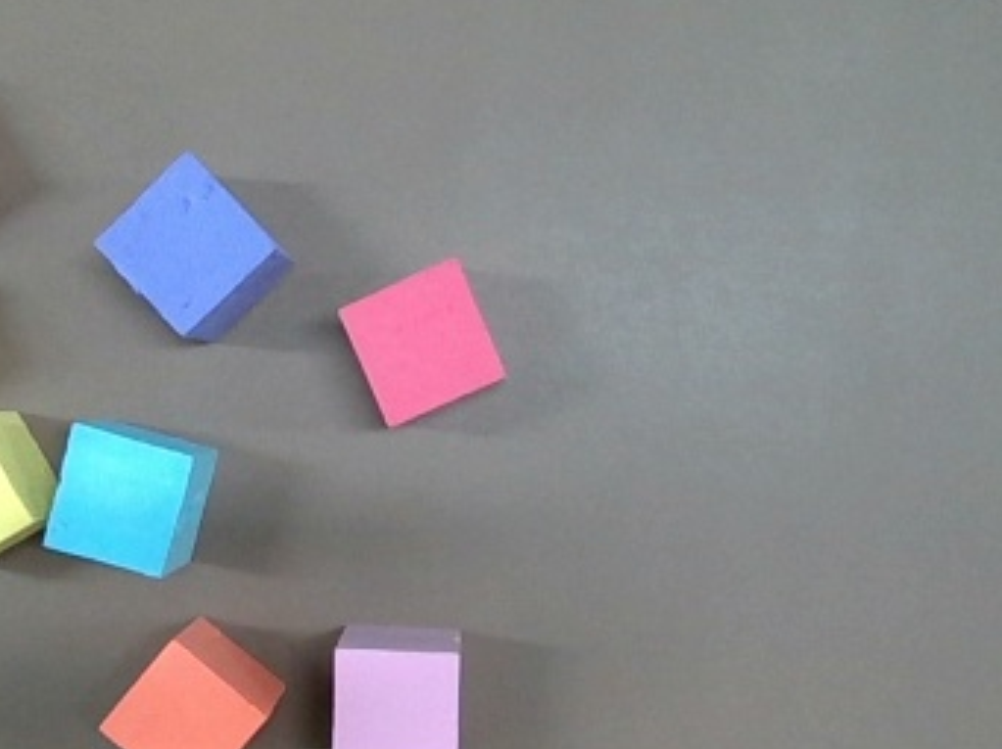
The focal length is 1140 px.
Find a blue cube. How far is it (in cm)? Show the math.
Position in the image: (192, 251)
Opposite edges: (142, 197), (248, 310)
Span in pixels = sqrt((248 - 142)^2 + (310 - 197)^2) = 155 px
Actual span ≈ 6.9 cm
Distance from the camera = focal length * actual span / span in pixels = 1140 * 6.9 / 155 = 50.7 cm
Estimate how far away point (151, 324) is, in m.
0.58
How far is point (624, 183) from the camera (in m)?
0.56
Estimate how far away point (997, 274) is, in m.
0.56
